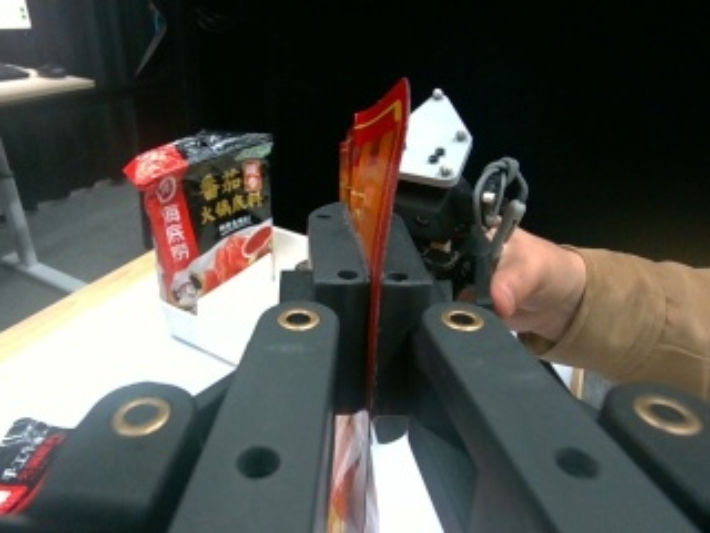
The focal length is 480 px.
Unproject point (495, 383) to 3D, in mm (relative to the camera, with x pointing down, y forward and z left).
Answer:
(15, 65, -18)

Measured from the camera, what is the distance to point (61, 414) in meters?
0.409

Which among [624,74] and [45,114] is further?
[45,114]

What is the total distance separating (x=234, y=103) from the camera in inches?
57.32

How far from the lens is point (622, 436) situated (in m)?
0.059

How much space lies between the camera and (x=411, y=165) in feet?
0.814

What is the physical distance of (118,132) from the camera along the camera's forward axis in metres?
2.455

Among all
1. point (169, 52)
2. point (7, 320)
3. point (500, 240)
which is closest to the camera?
point (500, 240)

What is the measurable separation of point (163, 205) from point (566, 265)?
0.344 meters

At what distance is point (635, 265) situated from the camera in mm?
335

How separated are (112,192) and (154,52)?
1.291 m

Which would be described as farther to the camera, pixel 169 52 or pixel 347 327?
pixel 169 52

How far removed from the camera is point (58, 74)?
133.7 centimetres

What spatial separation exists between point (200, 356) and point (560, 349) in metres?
0.339

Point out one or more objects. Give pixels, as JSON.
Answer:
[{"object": "packet", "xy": [378, 156]}]

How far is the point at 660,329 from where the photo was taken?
0.323 meters

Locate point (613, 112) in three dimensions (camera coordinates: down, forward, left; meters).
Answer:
(-0.286, 0.925, -0.477)

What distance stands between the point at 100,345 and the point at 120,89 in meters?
1.116
